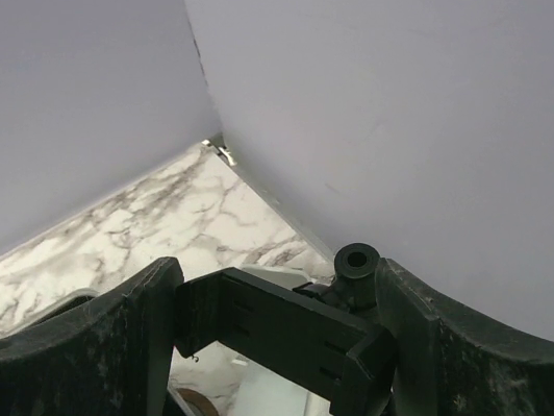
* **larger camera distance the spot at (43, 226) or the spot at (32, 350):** The spot at (43, 226).
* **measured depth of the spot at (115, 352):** 93 mm.
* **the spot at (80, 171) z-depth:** 550 mm.
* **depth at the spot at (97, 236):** 540 mm.
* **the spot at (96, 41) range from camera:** 469 mm.
